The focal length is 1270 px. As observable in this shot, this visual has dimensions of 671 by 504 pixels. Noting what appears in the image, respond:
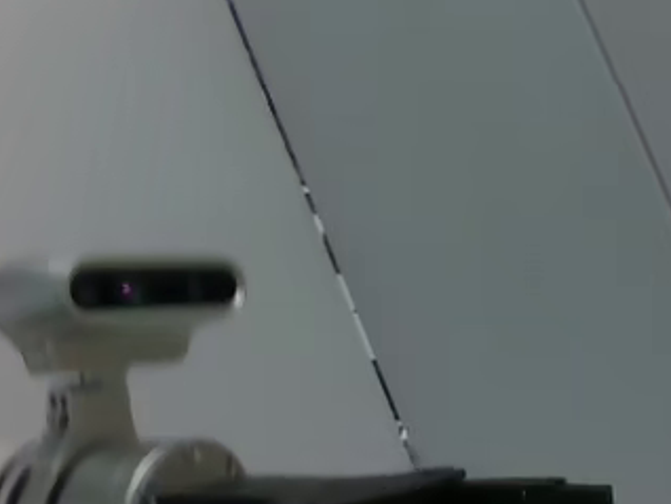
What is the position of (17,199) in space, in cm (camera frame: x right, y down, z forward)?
(-23.1, -4.0, 97.1)

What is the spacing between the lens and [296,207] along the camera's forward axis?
3.506 feet

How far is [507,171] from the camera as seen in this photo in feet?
2.753

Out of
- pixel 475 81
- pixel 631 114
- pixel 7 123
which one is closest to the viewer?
pixel 631 114

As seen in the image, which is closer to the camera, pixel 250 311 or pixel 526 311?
pixel 526 311

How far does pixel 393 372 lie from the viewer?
3.417 feet

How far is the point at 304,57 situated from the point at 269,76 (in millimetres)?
67

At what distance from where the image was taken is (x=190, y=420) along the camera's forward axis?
985mm

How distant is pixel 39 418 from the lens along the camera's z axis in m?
0.940

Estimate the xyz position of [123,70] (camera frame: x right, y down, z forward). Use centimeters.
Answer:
(-16.7, -14.4, 103.1)

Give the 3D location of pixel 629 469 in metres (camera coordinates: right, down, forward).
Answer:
(0.190, 0.141, 0.820)

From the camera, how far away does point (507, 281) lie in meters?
0.875

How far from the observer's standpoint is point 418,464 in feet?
3.442

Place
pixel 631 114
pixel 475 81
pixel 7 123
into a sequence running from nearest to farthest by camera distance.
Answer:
pixel 631 114
pixel 475 81
pixel 7 123

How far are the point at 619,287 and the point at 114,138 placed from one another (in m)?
0.433

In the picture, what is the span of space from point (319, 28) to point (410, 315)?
0.766 ft

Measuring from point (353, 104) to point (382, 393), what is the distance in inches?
9.65

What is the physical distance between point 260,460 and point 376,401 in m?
0.112

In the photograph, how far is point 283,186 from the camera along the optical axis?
1.068 m

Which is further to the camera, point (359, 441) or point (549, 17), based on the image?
point (359, 441)

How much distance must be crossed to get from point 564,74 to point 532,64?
0.029 meters

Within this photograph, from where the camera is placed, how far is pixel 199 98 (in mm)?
1055

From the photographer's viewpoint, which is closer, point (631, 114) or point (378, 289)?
point (631, 114)
